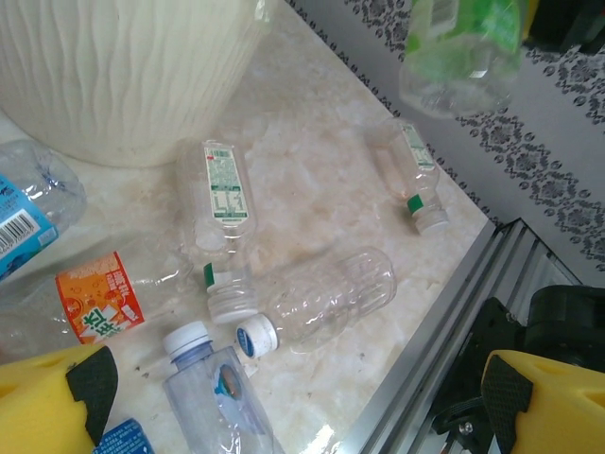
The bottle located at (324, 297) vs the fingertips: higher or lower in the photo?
The bottle located at (324, 297) is higher in the photo.
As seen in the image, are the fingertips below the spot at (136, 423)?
No.
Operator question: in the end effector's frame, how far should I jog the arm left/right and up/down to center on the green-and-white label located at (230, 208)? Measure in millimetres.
It's 58mm to the left and 50mm down in the gripper's frame.
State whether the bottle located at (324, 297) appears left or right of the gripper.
Easy: right.
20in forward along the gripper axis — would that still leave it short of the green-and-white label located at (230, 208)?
No.
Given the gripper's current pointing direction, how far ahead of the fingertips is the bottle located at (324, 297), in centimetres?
Around 21cm forward.
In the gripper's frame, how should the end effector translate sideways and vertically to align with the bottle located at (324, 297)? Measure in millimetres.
To center the bottle located at (324, 297) on the tool axis, the gripper moves 24mm to the right and 132mm down.
